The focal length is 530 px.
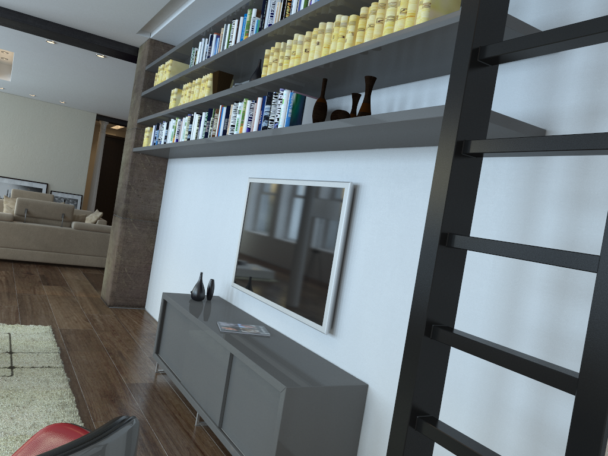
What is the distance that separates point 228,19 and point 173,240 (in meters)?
2.46

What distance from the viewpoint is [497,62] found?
4.90 feet

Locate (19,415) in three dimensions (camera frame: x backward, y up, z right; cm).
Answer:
(-288, -102, -155)

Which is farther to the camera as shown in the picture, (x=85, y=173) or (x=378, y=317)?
(x=85, y=173)

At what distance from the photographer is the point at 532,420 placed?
176cm

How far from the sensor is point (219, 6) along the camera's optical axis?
4.51 meters

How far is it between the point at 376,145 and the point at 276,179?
1.03 metres

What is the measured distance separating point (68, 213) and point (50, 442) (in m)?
7.21

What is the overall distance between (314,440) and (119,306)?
4094 millimetres

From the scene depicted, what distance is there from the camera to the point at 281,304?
10.5 feet

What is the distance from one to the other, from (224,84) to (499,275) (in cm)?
272

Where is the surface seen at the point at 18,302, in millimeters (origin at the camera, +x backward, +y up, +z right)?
(-5402, -764, -2927)

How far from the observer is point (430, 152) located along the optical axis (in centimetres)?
235

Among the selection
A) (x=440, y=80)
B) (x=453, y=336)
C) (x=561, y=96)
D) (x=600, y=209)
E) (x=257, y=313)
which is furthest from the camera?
(x=257, y=313)

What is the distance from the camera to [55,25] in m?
5.77

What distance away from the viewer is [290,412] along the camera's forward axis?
2298 mm

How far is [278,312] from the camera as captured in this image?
11.0 feet

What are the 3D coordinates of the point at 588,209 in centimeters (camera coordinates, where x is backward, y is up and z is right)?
(-169, 6, 91)

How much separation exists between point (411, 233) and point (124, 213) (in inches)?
167

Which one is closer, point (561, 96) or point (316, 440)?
point (561, 96)

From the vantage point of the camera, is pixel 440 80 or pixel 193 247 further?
pixel 193 247

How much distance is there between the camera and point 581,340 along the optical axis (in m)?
1.65

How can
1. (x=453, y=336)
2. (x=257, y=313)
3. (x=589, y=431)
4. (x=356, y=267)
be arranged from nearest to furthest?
(x=589, y=431)
(x=453, y=336)
(x=356, y=267)
(x=257, y=313)
